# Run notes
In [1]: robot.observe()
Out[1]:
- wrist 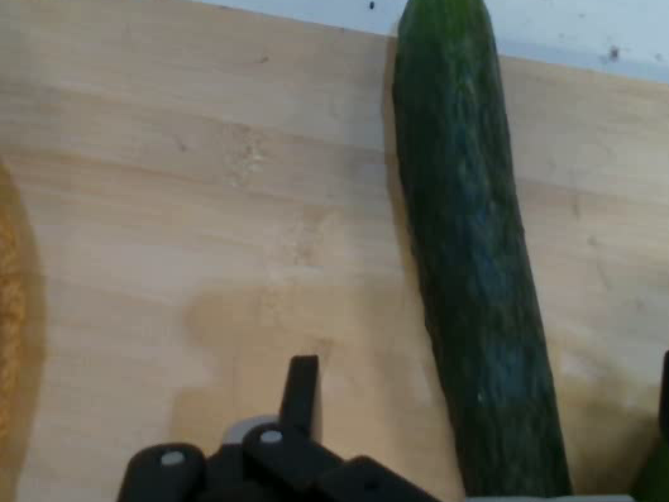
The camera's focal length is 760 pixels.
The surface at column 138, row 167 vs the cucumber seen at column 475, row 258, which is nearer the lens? The cucumber seen at column 475, row 258
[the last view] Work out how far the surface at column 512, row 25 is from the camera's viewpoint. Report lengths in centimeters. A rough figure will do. Approx. 31 cm
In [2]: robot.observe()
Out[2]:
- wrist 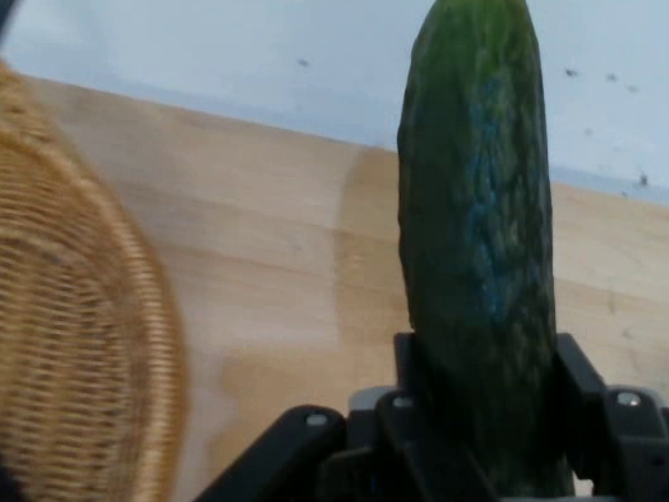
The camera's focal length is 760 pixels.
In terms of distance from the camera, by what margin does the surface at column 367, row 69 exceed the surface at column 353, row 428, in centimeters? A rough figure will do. Approx. 26 cm
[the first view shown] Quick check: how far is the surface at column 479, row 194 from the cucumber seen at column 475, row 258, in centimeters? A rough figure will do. Approx. 2 cm
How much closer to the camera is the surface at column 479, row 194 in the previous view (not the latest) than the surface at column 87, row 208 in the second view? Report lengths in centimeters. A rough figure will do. 9 cm
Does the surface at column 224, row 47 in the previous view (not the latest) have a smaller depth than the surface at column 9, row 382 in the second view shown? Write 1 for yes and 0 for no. 1
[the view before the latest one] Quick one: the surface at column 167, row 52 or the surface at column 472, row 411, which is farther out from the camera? The surface at column 167, row 52
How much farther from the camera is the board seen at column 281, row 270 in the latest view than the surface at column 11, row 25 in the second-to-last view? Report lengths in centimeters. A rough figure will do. 6 cm
